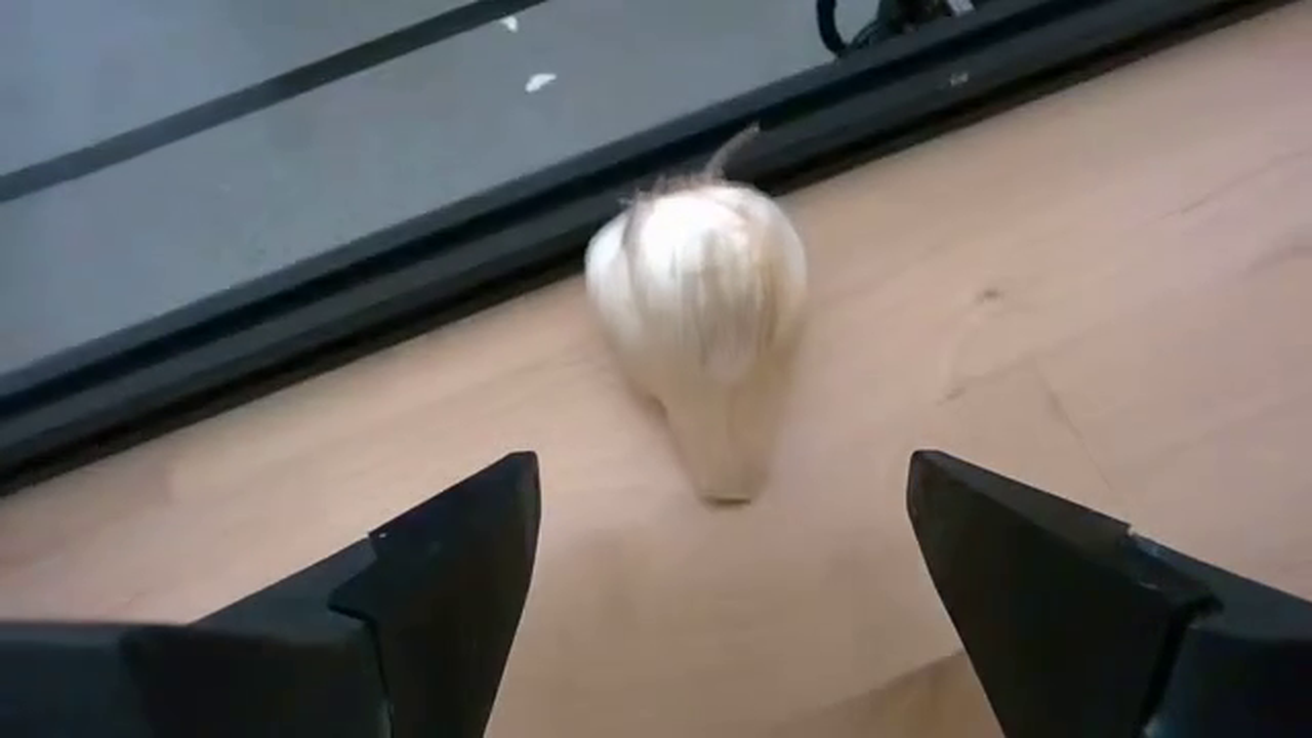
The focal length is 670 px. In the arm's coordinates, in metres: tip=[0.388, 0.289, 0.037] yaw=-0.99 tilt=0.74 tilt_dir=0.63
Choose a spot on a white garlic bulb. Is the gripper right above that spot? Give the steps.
White garlic bulb: pixel (698, 290)
Spot straight below the gripper: (717, 530)
Gap right in the image ≈ -0.004 m
Gap up in the image ≈ 0.035 m
Image right, in the arm's axes = (cos(yaw), sin(yaw)) = (cos(-0.99), sin(-0.99)) = (0.549, -0.836)
Image up, in the arm's axes = (-sin(yaw), cos(yaw)) = (0.836, 0.549)
Move = gap right × image right + gap up × image up = -0.004 × (0.549, -0.836) + 0.035 × (0.836, 0.549) = (0.027, 0.023) m
New position = tip + move = (0.388, 0.289) + (0.027, 0.023) = (0.415, 0.312) m
Distance to move = √(0.027² + 0.023²) = 0.035 m
Lined up (within 0.02 m)? 0.035 ≥ 0.02, so no
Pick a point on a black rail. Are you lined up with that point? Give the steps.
Black rail: pixel (310, 308)
Spot straight below the gripper: (717, 530)
Gap right in the image ≈ -0.092 m
Gap up in the image ≈ 0.049 m
Image right, in the arm's axes = (cos(yaw), sin(yaw)) = (cos(-0.99), sin(-0.99)) = (0.549, -0.836)
Image up, in the arm's axes = (-sin(yaw), cos(yaw)) = (0.836, 0.549)
Move = gap right × image right + gap up × image up = -0.092 × (0.549, -0.836) + 0.049 × (0.836, 0.549) = (-0.010, 0.104) m
New position = tip + move = (0.388, 0.289) + (-0.010, 0.104) = (0.378, 0.393) m
Distance to move = √((-0.010)² + 0.104²) = 0.104 m
Lined up (within 0.02 m)? 0.104 ≥ 0.02, so no
